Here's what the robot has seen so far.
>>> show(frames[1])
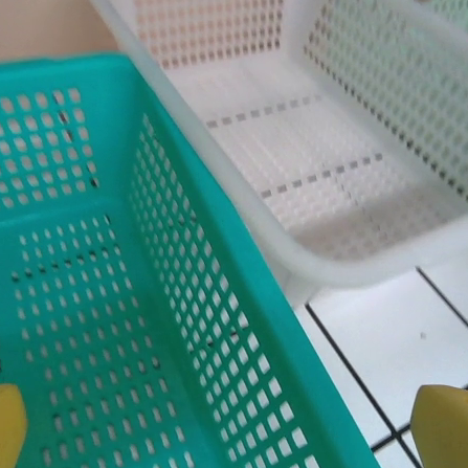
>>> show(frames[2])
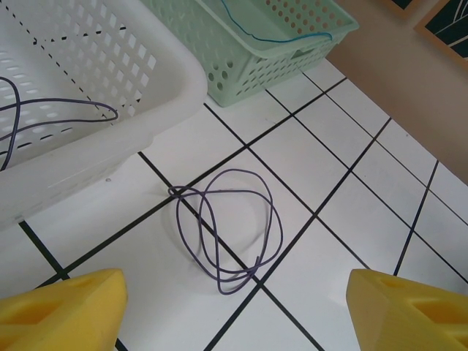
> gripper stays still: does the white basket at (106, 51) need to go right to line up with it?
Yes.
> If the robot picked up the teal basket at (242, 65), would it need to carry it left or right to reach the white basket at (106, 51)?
Left.
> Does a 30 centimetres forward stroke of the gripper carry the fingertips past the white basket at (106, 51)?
Yes.
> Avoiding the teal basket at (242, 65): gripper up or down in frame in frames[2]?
Down.
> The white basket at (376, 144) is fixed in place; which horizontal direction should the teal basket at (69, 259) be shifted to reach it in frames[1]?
Right.
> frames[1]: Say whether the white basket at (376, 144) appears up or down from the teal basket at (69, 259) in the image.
Up.
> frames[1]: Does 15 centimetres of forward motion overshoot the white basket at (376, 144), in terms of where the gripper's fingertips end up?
No.
